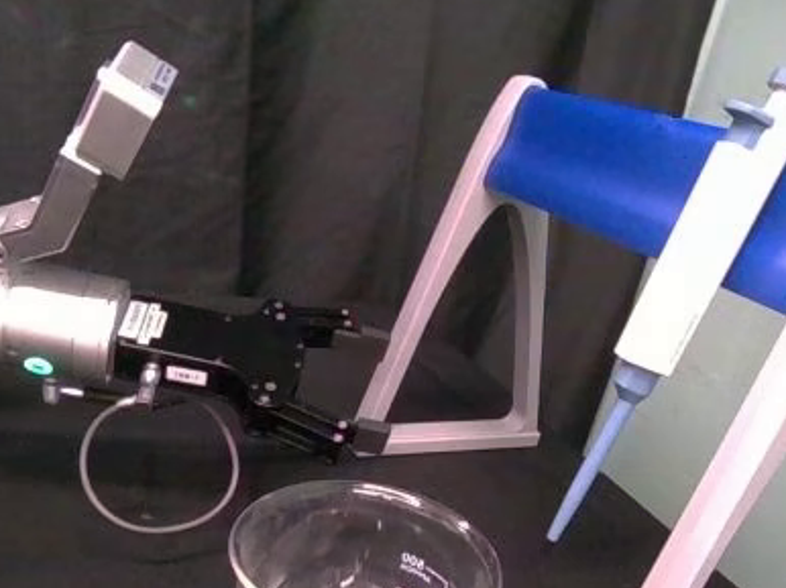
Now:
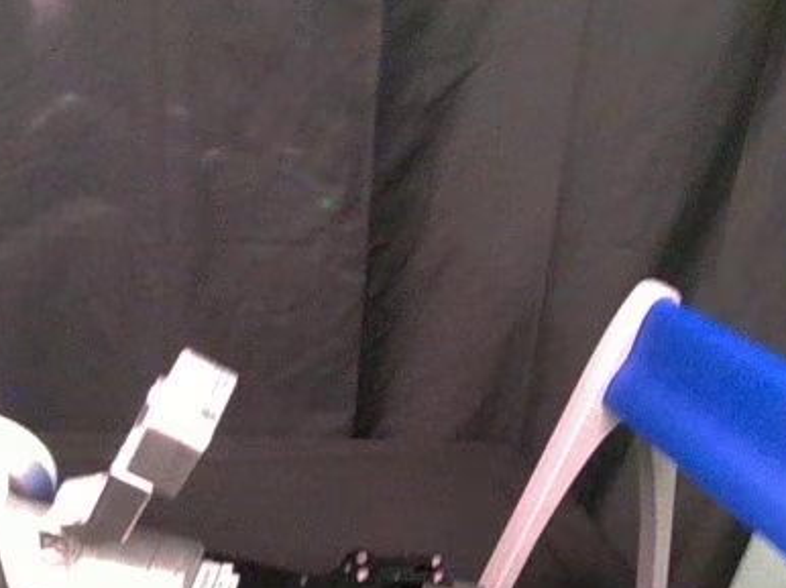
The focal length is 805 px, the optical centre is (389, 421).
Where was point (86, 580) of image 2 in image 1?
[23, 306]
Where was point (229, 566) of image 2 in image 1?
[156, 305]
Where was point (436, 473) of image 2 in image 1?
hidden
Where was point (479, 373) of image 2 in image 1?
[357, 234]
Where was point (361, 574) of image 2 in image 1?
[279, 316]
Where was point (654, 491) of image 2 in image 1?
[527, 277]
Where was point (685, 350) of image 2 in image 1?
[553, 121]
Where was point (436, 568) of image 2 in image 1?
[346, 317]
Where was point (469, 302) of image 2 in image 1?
[346, 161]
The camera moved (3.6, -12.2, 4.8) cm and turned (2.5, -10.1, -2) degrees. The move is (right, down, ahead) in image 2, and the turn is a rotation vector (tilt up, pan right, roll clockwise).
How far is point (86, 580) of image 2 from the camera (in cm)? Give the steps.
Same point in image 1: (23, 306)
Lens distortion: small
With the camera's turn undone = (23, 306) rotated by (-2.5, 10.1, 2) degrees = (188, 338)
Parallax in y = 338 − 580 = -242 px
Pixels from centre = 338 − 421 = -83 px
Depth = (focal length × move down − pixels from centre × move ahead) / parallax = (805 × (-12.2) − (-83) × 4.8) / (-242) = (-9821 − (-398.4)) / (-242) = -9422.6 / (-242) = 38.9 cm
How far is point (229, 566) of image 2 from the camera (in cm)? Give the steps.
Same point in image 1: (156, 305)
Lens distortion: small
With the camera's turn undone = (156, 305) rotated by (-2.5, 10.1, 2) degrees = (308, 339)
Parallax in y = 339 − 566 = -227 px
Pixels from centre = 339 − 421 = -82 px
Depth = (focal length × move down − pixels from centre × move ahead) / parallax = (805 × (-12.2) − (-82) × 4.8) / (-227) = (-9821 − (-393.6)) / (-227) = -9427.4 / (-227) = 41.5 cm
